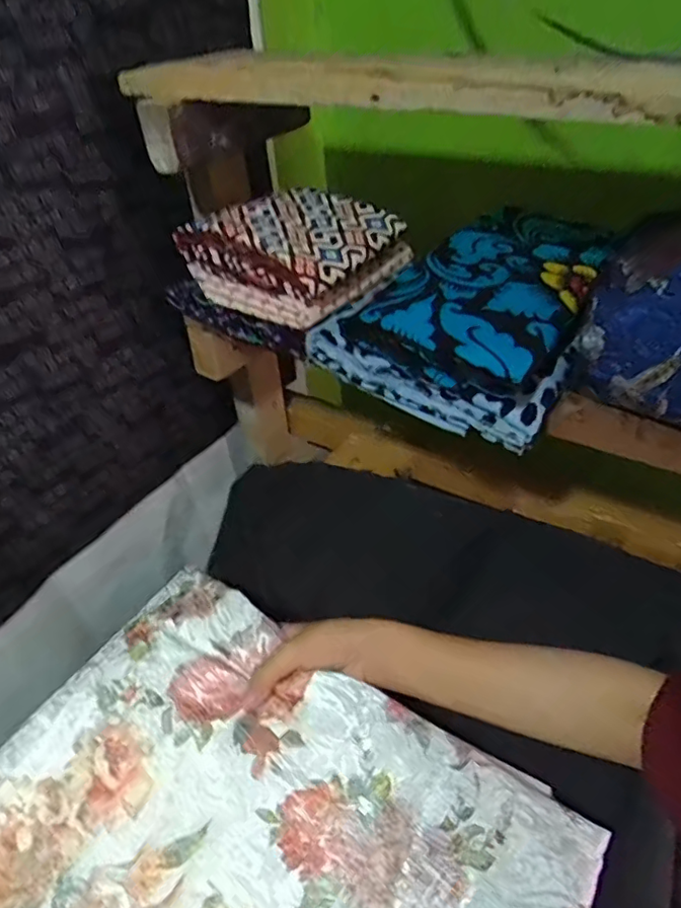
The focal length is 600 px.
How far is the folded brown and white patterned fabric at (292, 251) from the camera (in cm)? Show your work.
Opposite edges: (203, 295), (397, 215)
Actual size: about 20.9 cm
Size in pixels = sqrt((397 - 203)^2 + (295 - 215)^2) = 210 px
Distance = focal length * actual size / size in pixels = 600 * 20.9 / 210 = 59.7 cm
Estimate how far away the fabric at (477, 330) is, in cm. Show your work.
Opposite edges: (311, 330), (551, 410)
Actual size: about 22.8 cm
Size in pixels = sqrt((551 - 311)^2 + (410 - 330)^2) = 253 px
Distance = focal length * actual size / size in pixels = 600 * 22.8 / 253 = 54.1 cm
